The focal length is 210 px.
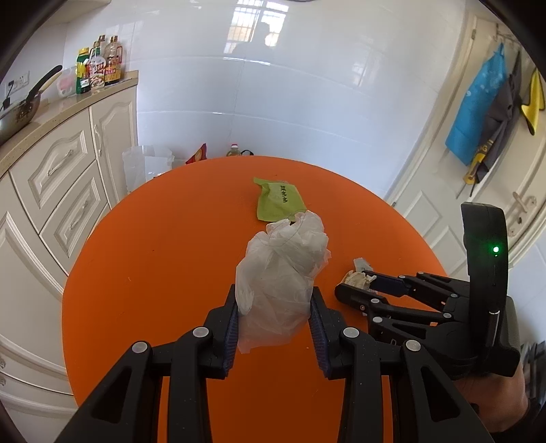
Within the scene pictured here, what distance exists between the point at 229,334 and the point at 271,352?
0.347 ft

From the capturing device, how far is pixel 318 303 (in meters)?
0.096

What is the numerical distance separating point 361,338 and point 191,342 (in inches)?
2.57

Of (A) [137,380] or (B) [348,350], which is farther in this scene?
(B) [348,350]

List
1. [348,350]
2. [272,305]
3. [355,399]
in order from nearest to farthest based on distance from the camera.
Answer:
[355,399] < [348,350] < [272,305]

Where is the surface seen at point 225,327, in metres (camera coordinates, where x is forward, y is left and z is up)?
(0.080, 0.019, -0.042)

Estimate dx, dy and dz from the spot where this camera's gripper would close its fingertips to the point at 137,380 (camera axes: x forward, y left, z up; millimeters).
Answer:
(-86, 43, -14)

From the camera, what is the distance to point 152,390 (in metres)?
0.049

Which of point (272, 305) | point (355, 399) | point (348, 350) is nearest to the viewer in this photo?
point (355, 399)

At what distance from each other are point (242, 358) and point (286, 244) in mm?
118

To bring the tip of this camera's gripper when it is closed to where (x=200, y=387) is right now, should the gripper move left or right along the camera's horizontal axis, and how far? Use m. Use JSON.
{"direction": "left", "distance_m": 0.022}

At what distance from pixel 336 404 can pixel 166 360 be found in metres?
0.163

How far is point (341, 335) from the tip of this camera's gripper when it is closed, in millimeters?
65

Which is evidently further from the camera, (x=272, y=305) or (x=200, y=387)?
(x=272, y=305)

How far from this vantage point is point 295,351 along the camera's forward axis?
0.542 feet

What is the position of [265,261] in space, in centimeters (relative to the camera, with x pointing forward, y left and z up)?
(9.8, 0.3, -1.5)

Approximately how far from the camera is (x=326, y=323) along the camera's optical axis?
82mm

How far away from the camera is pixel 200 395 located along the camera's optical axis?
0.047 m

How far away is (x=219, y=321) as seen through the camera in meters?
0.084

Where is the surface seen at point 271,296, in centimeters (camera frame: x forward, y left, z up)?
(9.8, 0.0, -3.3)

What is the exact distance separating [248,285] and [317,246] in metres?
0.038

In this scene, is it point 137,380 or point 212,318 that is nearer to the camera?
point 137,380

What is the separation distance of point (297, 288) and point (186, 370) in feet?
0.209

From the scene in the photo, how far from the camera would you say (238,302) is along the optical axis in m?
0.098

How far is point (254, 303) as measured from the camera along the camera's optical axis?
0.318 ft

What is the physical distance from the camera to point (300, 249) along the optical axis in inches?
3.93
